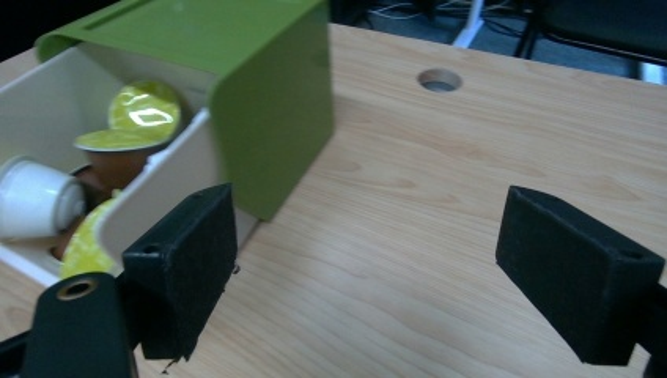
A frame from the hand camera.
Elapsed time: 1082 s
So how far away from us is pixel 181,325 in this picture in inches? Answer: 2.6
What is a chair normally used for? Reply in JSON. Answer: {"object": "chair", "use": "sitting on"}
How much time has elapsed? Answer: 1082 s
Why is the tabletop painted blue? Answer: It isn't blue; it's light wood-coloured.
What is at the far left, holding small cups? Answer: It is a white container with a green outer cover.
